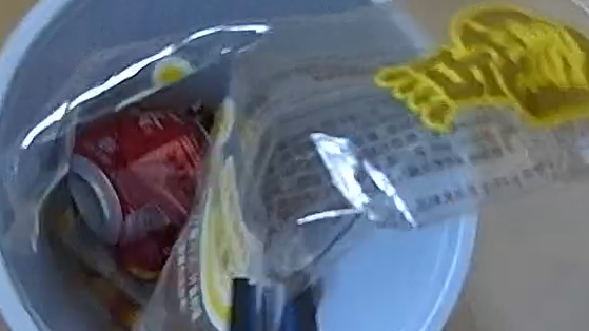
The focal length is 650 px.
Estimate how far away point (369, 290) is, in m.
0.369
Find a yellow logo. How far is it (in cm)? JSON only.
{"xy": [516, 59], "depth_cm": 12.9}
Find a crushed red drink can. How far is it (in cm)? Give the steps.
Pixel: (136, 163)
Edges: (114, 254), (150, 110)
Size in the image = sqrt((150 - 114)**2 + (254 - 110)**2) = 148 px
True size ~ 10.3 cm
Distance from the camera = focal length * true size / size in the image = 650 * 10.3 / 148 = 45.2 cm
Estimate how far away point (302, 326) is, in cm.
10.3
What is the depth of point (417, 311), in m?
0.310
